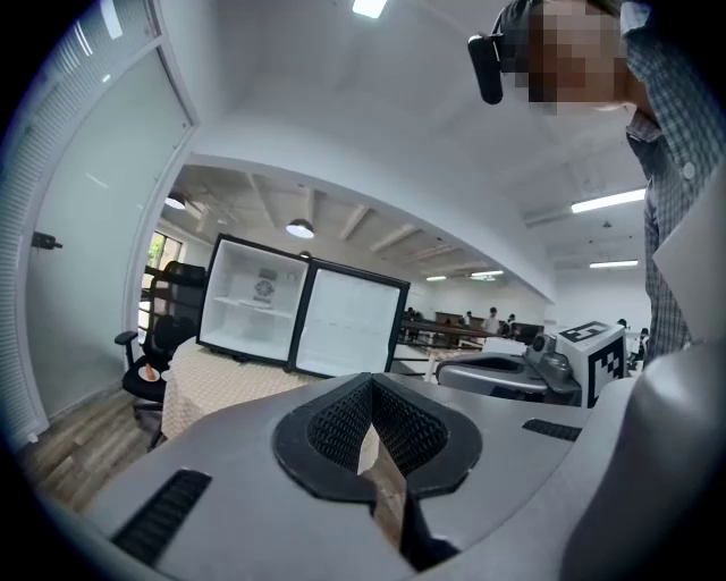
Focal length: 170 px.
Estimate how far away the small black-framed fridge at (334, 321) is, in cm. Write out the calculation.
Physical size ≈ 39.4 cm
Edges: (299, 313), (397, 336)
Apparent size = √((397 − 299)² + (336 − 313)²) = 101 px
Depth = focal length × physical size ÷ apparent size = 170 × 39.4 ÷ 101 = 66.3 cm
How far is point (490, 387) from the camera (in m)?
0.127
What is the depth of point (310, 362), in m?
0.614
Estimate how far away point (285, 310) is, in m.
0.834
